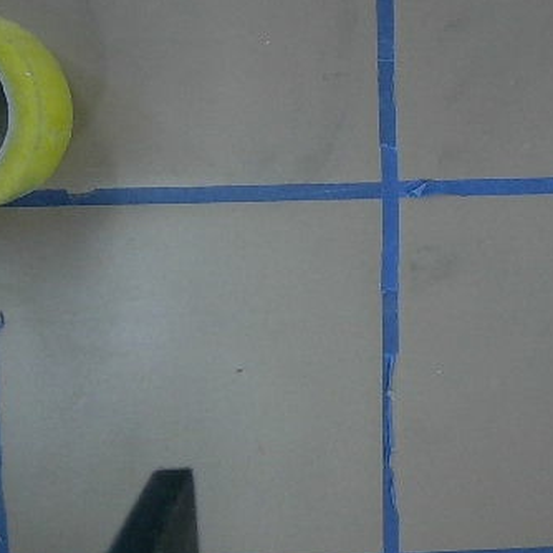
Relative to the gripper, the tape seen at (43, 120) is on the left.
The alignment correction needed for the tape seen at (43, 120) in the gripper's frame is 183 millimeters left and 77 millimeters up.
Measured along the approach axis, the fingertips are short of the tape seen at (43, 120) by 247 millimeters.
